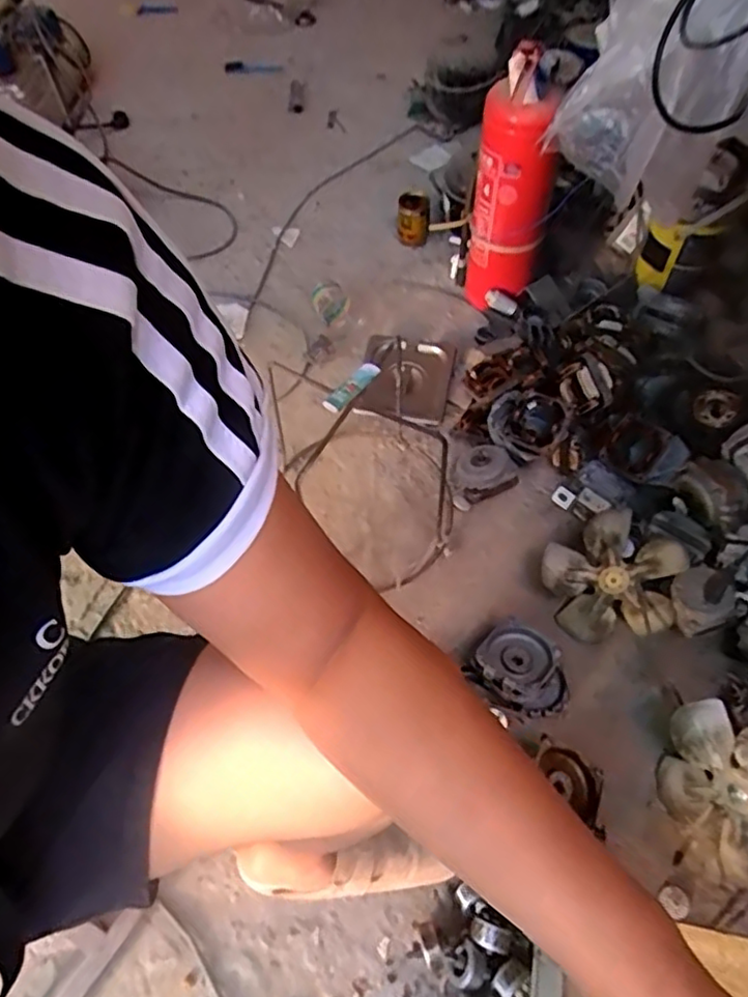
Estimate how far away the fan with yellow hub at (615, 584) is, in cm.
85.6
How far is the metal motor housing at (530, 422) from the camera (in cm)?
97.7
